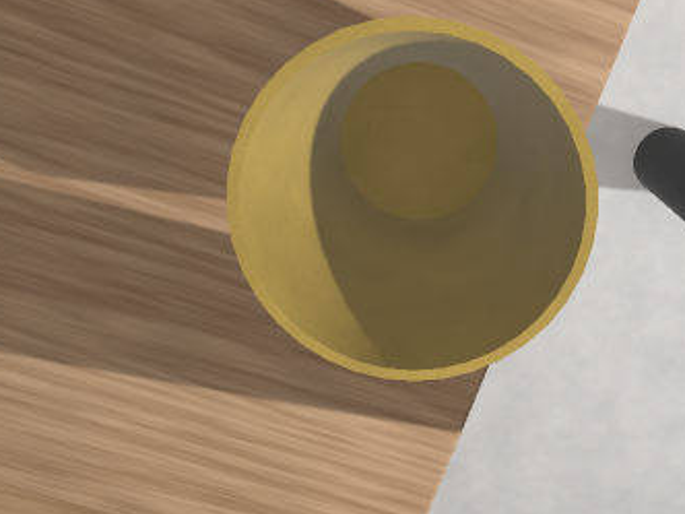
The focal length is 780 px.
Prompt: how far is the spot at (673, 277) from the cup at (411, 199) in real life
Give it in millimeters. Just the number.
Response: 910

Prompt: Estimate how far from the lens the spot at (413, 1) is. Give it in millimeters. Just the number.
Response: 273

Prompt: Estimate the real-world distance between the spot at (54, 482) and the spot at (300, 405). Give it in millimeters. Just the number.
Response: 114

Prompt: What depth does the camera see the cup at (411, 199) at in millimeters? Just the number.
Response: 290

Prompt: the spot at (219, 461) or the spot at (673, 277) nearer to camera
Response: spot at (219, 461)

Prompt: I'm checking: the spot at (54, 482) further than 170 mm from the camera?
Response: Yes

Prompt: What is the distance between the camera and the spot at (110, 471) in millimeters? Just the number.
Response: 345

